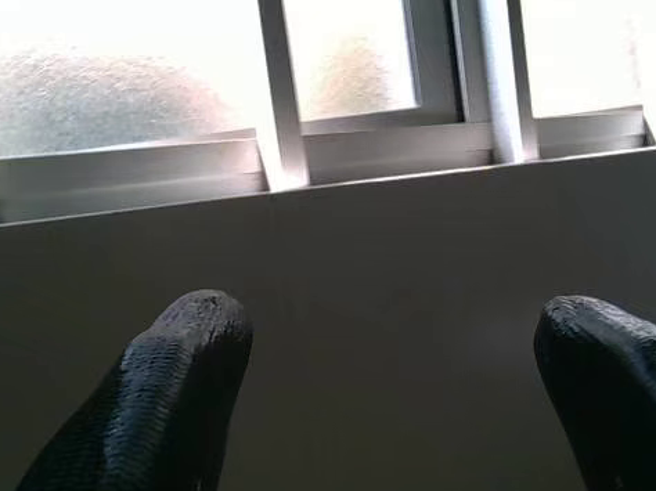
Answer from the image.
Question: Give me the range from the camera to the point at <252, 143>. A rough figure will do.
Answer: About 35 centimeters

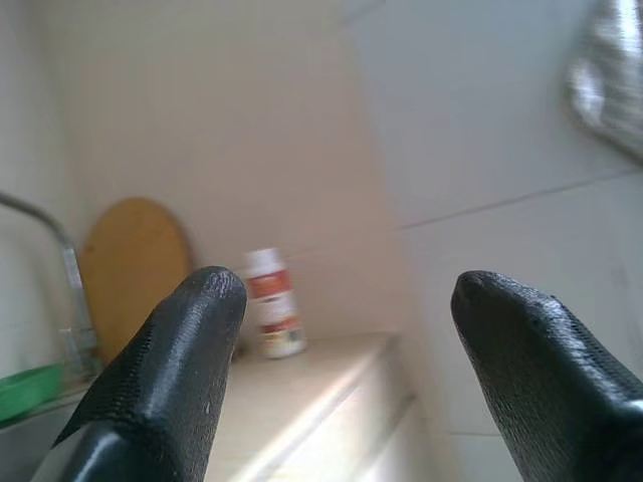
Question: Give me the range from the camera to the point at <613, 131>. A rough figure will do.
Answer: About 36 centimeters

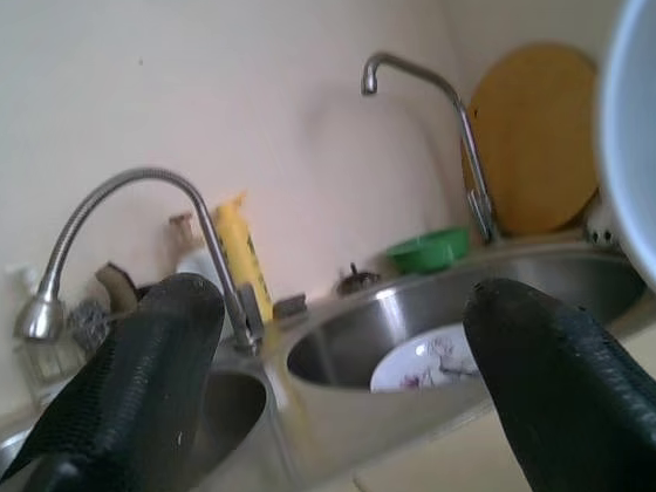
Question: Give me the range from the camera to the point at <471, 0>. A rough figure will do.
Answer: About 84 centimeters

